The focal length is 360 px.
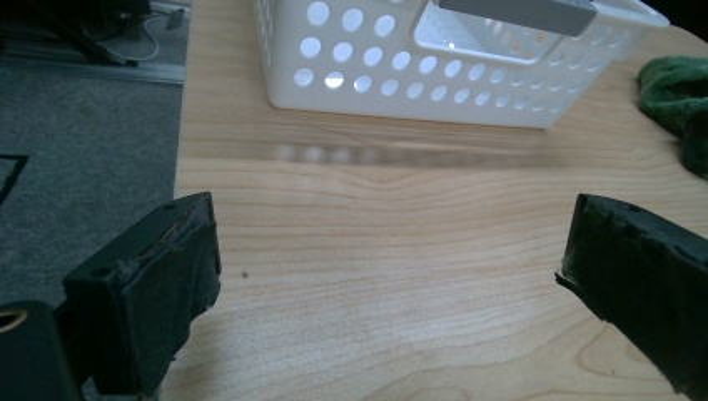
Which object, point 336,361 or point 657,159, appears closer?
point 336,361

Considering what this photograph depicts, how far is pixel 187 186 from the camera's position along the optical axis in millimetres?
141

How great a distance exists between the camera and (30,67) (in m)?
1.04

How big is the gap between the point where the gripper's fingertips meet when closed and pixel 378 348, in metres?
0.04

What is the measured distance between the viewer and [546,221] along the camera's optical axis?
0.618ft

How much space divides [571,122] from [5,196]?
1053mm

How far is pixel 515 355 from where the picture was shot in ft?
0.44

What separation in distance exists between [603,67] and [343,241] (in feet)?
0.62

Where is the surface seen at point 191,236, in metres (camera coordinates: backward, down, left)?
(-0.074, 0.007, 0.033)

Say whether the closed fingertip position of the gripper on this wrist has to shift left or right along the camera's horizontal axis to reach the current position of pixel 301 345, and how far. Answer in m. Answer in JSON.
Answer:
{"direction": "left", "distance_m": 0.026}

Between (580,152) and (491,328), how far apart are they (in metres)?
0.17

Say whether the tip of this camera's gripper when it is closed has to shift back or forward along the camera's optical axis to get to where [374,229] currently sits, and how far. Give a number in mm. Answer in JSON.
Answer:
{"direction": "forward", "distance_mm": 39}

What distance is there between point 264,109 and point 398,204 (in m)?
0.08

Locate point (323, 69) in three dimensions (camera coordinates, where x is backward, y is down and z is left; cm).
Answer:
(-17.0, -6.2, 1.5)

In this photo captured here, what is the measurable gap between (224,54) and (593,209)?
196 millimetres

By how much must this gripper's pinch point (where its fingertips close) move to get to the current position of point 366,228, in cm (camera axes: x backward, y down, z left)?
(-3.8, 0.4, 0.4)

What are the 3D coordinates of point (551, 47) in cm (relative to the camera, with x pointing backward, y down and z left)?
(-18.8, -8.0, -10.3)

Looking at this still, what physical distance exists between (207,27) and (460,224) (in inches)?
7.35

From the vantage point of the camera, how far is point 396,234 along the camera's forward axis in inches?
6.08

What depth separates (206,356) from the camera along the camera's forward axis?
0.345 ft

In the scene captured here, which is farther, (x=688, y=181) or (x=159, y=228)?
(x=688, y=181)

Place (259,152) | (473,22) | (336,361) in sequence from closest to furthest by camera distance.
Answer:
1. (336,361)
2. (259,152)
3. (473,22)

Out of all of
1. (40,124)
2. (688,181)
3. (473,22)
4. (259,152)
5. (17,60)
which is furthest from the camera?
(17,60)

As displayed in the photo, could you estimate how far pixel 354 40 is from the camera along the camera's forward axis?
16.1 centimetres

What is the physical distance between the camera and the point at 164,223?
0.237 ft

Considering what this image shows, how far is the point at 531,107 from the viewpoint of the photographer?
8.92 inches
